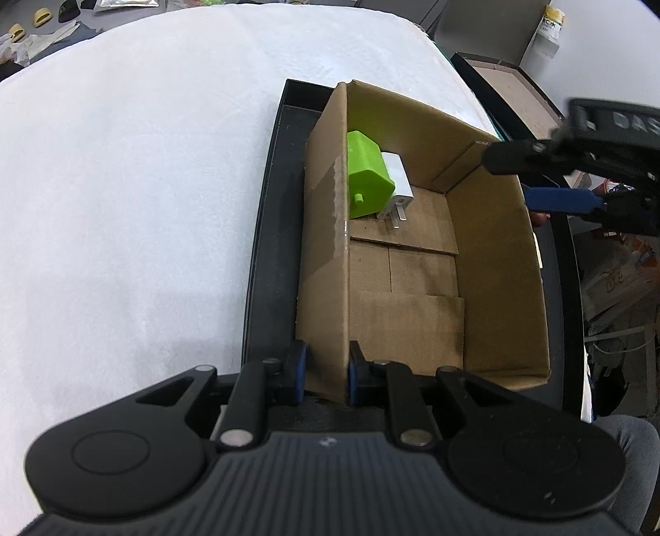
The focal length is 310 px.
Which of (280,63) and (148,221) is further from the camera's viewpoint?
(280,63)

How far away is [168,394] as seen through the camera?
7.4 cm

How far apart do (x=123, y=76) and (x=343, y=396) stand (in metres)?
0.37

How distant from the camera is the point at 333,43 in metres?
0.34

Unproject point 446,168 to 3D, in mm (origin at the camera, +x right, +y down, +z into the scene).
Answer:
(110, -100, 259)

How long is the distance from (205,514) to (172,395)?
47 mm

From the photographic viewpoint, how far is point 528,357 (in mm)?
186

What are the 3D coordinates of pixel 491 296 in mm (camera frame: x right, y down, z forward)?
(136, 17, 230)

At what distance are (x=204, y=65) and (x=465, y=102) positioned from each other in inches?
14.63

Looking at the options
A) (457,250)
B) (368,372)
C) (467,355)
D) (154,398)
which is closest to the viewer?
(154,398)

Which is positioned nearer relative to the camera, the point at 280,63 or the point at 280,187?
the point at 280,187

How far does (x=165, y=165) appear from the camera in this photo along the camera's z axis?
0.23 meters

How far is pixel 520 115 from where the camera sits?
509 mm

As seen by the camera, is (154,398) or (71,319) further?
(71,319)

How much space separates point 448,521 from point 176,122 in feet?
1.04

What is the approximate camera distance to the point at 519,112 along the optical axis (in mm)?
515

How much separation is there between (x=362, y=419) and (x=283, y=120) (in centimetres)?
28.2

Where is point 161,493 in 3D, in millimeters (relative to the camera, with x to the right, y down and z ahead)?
(-29, 38, 38)

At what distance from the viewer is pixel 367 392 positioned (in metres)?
0.10

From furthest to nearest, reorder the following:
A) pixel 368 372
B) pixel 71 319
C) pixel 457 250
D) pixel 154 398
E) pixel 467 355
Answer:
pixel 457 250 → pixel 467 355 → pixel 71 319 → pixel 368 372 → pixel 154 398

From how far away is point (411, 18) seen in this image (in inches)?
34.64

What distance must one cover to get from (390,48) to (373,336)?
0.43 m

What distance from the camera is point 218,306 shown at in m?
0.21
